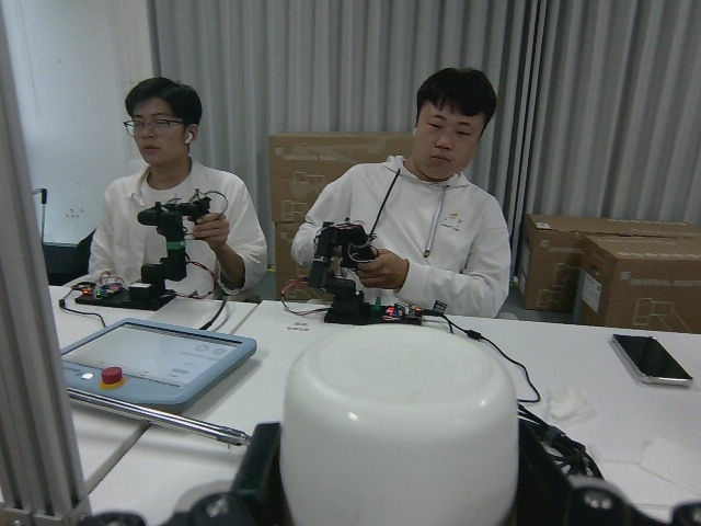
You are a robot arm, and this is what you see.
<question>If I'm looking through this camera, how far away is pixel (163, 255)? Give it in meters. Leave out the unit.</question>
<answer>1.41</answer>
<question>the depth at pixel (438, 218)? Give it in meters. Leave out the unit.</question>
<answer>1.33</answer>
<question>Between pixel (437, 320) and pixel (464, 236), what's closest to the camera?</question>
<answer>pixel (437, 320)</answer>
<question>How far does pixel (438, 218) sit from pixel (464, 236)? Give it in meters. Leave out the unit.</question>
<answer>0.08</answer>
